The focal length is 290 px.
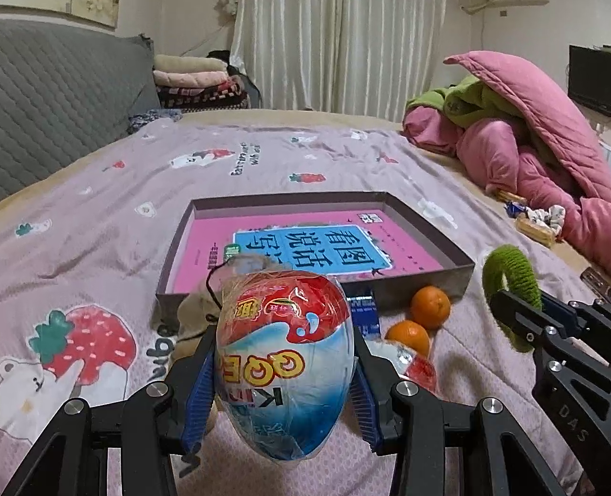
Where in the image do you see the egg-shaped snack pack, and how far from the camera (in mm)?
(285, 359), 81 mm

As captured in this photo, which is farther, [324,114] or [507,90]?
[324,114]

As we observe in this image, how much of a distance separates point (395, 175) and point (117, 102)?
4.068ft

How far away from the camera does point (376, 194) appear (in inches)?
18.13

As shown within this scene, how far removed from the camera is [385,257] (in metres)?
0.34

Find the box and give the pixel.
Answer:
(457, 266)

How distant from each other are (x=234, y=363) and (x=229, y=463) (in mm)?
109

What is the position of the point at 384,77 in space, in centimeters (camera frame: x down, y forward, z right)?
(-174.0, 258.5, 83.4)

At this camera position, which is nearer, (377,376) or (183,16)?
(377,376)

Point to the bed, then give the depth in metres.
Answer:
(52,225), 0.345 metres

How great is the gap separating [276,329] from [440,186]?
626 mm

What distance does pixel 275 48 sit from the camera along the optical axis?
7.638ft

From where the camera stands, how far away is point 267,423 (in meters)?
0.07

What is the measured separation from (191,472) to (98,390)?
94 millimetres

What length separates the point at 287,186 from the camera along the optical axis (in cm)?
54.3

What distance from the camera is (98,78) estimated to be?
86.3 cm

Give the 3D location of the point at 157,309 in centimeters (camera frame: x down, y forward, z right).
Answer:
(5.6, 23.8, -13.3)

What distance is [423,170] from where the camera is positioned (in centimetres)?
69.2

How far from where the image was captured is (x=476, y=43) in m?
2.38

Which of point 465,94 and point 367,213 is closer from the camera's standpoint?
point 367,213
